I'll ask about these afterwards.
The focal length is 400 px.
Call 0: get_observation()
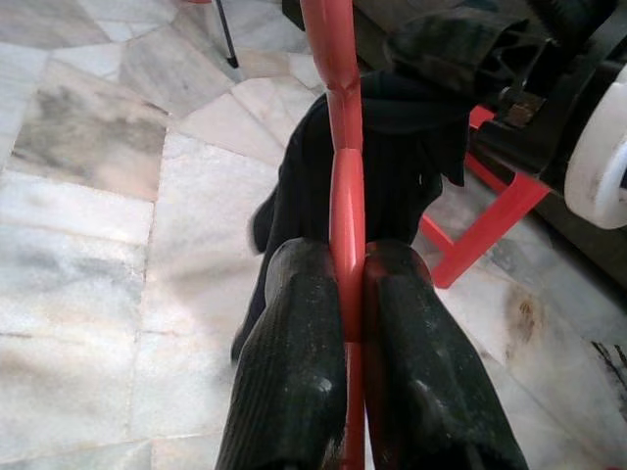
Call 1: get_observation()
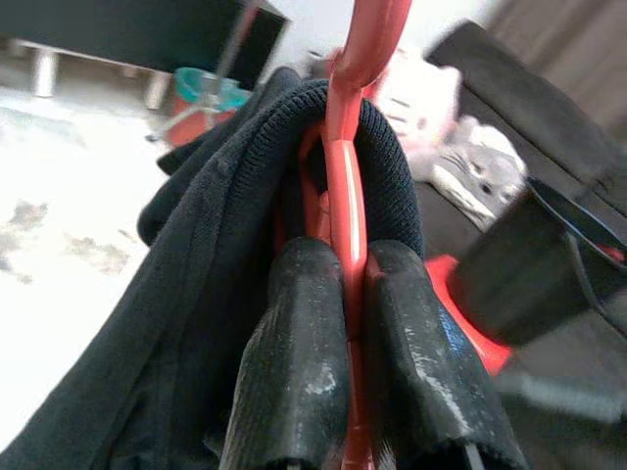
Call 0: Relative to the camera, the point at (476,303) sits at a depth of 104.6 centimetres.
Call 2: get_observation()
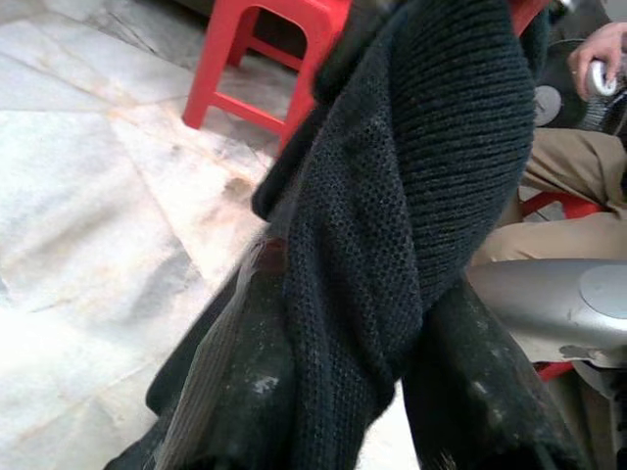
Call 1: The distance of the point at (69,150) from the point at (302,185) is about 126.3 centimetres.
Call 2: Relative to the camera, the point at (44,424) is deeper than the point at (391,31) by 55.4 centimetres.
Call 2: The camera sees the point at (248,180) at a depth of 104.1 centimetres.
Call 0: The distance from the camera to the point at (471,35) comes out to 13.8 centimetres.
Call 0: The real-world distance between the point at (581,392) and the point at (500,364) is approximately 24.0 centimetres.
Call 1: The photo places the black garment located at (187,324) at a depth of 12.2 centimetres.
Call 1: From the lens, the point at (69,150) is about 113.4 centimetres away.
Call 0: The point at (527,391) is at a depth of 95.6 centimetres.
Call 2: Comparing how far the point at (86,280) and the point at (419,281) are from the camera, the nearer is the point at (419,281).
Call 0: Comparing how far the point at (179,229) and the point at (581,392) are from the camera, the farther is the point at (581,392).
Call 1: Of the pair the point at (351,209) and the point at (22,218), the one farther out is the point at (22,218).
